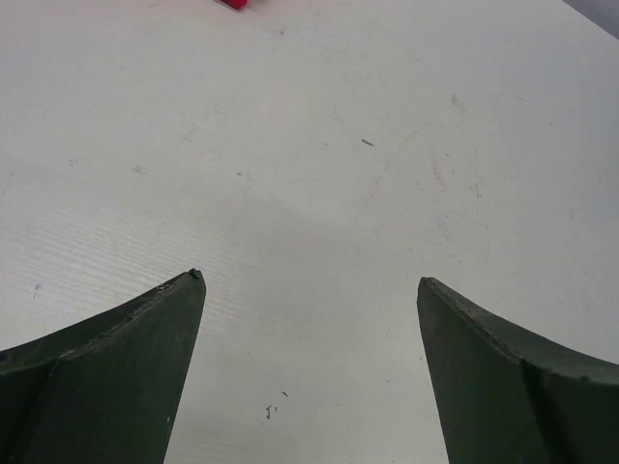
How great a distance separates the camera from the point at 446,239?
38.7 cm

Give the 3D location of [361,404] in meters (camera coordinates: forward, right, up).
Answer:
(0.316, 0.040, -0.132)

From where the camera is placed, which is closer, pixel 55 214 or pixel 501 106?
pixel 55 214

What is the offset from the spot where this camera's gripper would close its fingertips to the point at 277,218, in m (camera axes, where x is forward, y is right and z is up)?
(0.180, -0.025, 0.029)

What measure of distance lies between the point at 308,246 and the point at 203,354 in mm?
111

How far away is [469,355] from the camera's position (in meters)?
0.095

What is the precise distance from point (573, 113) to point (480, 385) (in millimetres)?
547

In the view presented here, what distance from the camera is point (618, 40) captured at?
0.610m

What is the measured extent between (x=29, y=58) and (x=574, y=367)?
14.02 inches

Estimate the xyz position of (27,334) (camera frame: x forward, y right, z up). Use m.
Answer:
(0.252, -0.168, -0.062)

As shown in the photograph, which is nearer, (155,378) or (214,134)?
(155,378)

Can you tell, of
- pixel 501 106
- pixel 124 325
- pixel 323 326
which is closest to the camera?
pixel 124 325

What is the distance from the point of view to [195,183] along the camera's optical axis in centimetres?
31.3

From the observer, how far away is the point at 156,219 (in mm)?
296

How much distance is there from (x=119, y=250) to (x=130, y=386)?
0.205 metres

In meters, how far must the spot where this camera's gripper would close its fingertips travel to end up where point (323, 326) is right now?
0.180

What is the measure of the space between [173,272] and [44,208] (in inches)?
3.55

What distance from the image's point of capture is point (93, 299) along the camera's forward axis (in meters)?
0.269

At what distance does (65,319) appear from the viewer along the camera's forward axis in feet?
0.857

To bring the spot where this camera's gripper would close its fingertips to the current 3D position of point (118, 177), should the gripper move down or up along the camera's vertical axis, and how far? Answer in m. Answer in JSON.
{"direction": "up", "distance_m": 0.057}

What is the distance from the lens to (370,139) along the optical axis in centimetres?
38.3

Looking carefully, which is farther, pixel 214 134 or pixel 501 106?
pixel 501 106

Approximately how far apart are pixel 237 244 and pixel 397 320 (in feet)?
0.478

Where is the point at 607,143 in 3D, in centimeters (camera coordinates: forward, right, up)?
(52.3, 38.5, 11.4)

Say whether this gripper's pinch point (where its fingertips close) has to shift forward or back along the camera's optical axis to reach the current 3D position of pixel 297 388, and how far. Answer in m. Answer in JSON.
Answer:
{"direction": "forward", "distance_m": 0.152}

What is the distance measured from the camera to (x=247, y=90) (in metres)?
0.349

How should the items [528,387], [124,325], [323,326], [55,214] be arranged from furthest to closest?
[323,326], [55,214], [124,325], [528,387]
